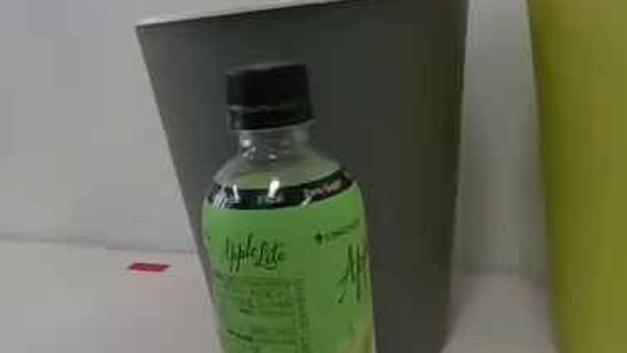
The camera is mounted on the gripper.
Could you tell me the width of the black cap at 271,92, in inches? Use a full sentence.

In reality, the black cap at 271,92 is 1.1 inches wide.

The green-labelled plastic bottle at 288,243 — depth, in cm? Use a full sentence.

From where the picture was taken, the green-labelled plastic bottle at 288,243 is about 22.4 centimetres away.

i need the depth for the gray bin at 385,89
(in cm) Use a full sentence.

Measured from the camera, the gray bin at 385,89 is 33.0 centimetres away.

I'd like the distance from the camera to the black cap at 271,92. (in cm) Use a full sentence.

Measured from the camera, the black cap at 271,92 is 22.2 centimetres away.

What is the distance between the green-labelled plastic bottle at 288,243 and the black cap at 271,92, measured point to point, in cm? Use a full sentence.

The green-labelled plastic bottle at 288,243 and the black cap at 271,92 are 5.2 centimetres apart.

